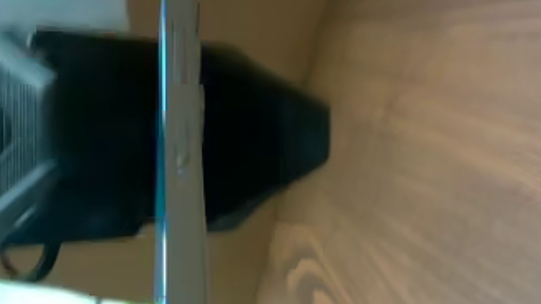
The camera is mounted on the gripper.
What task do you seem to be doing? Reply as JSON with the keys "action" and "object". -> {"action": "handling", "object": "slim silver-edged device, probably a phone"}
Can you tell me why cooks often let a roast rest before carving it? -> Resting helps the meat hold on to its juices when it is cut.
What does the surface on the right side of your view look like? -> Brown wood grain
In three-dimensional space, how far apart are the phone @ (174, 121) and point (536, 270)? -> 339 mm
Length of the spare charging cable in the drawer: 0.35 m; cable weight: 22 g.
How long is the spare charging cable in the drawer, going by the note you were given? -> 0.35 m
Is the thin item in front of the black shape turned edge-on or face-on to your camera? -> Edge-on
